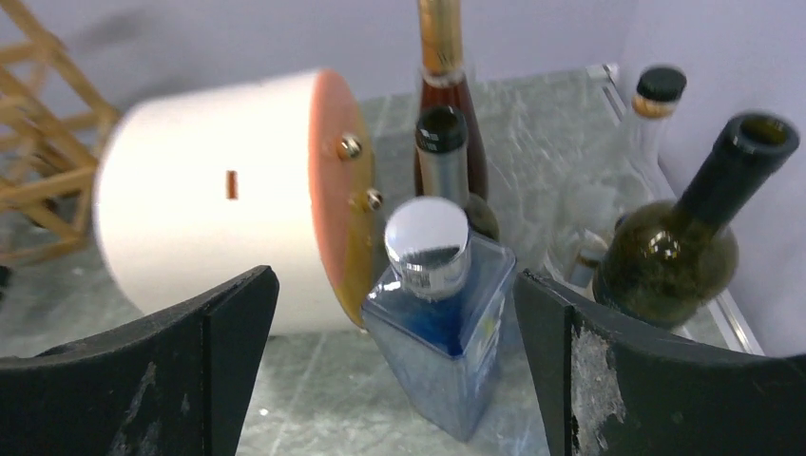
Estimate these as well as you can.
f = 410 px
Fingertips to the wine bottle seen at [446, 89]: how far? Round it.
Distance is 20 centimetres.

